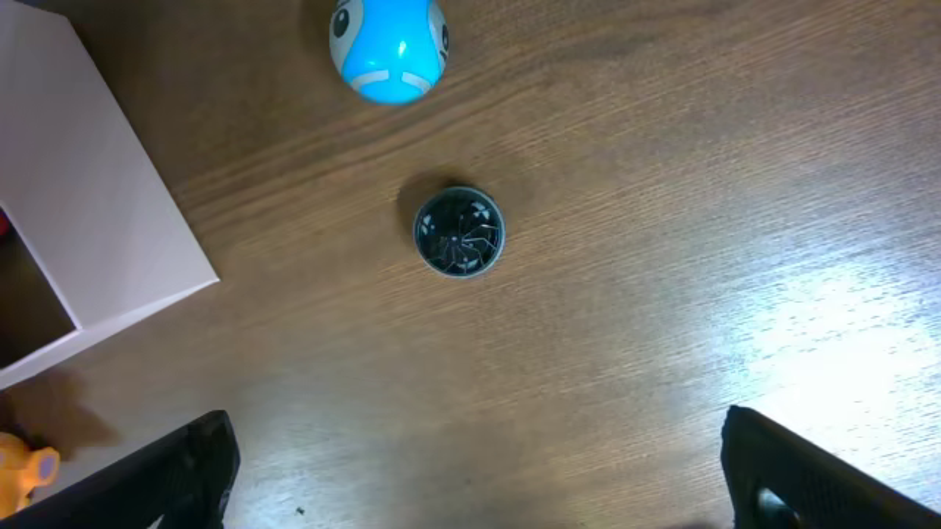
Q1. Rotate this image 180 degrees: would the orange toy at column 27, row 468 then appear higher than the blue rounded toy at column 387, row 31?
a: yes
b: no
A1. a: yes

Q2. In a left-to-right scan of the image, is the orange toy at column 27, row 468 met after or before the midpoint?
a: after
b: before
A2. b: before

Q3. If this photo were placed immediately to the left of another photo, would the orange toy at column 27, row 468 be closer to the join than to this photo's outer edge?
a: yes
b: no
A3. b: no

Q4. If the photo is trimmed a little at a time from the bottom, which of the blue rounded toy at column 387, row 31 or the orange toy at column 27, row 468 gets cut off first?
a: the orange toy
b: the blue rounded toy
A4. a: the orange toy

